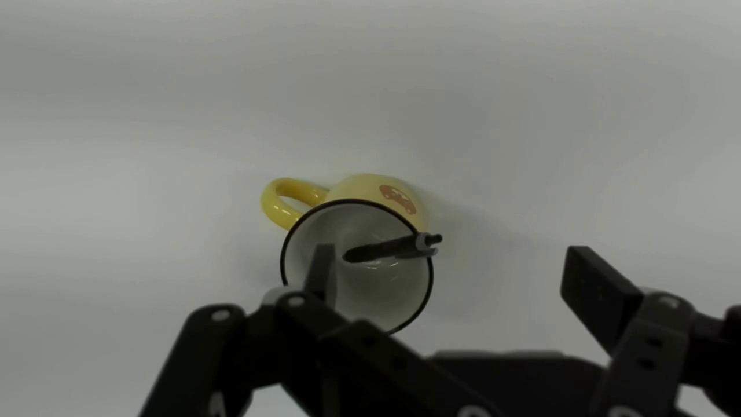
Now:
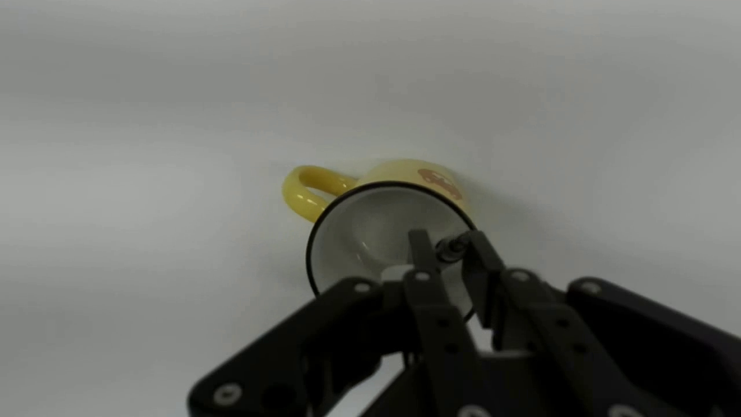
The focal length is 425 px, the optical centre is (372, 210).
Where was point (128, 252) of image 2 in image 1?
[119, 256]
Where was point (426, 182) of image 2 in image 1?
[384, 198]
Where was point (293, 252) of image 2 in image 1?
[272, 255]
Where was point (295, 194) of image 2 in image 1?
[272, 205]
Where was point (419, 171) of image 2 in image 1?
[380, 188]
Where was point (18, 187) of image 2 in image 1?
[14, 197]
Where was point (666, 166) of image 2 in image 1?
[591, 181]
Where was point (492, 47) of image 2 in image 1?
[443, 79]
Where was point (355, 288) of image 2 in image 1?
on the gripper
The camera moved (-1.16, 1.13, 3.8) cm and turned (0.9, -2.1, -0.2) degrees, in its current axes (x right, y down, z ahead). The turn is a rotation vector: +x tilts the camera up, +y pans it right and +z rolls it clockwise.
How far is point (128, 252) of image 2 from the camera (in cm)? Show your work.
Same point in image 1: (119, 256)
Lens distortion: small
Without the rotation = (119, 256) rotated by (-0.9, 2.1, 0.2) degrees = (139, 261)
Disparity in x = 139 − 128 = 11 px
Pixels from centre = 139 − 372 = -233 px
Depth = (focal length × move right − pixels from centre × move ahead) ÷ disparity = (425 × (-1.16) − (-233) × 3.8) ÷ 11 = (-493 − (-885.4)) ÷ 11 = 392.4 ÷ 11 = 35.7 cm
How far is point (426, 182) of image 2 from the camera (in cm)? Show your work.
Same point in image 1: (384, 198)
Lens distortion: small
Without the rotation = (384, 198) rotated by (-0.9, 2.1, 0.2) degrees = (400, 205)
Disparity in x = 400 − 426 = -26 px
Pixels from centre = 400 − 372 = 28 px
Depth = (focal length × move right − pixels from centre × move ahead) ÷ disparity = (425 × (-1.16) − 28 × 3.8) ÷ (-26) = (-493 − 106.4) ÷ (-26) = -599.4 ÷ (-26) = 23.1 cm
